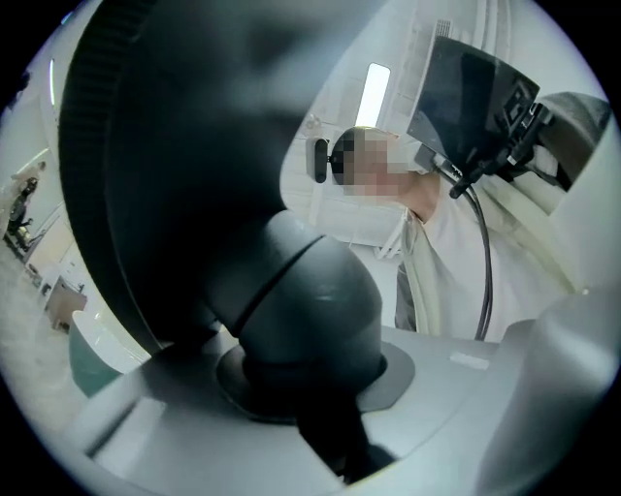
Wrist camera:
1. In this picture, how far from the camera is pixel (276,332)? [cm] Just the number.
5.0
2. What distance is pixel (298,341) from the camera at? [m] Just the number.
0.050
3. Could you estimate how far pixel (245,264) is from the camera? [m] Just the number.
0.053
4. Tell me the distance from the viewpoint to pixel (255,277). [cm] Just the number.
5.2
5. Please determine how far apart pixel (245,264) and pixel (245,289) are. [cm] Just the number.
0.9
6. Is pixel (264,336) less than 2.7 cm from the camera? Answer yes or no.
no
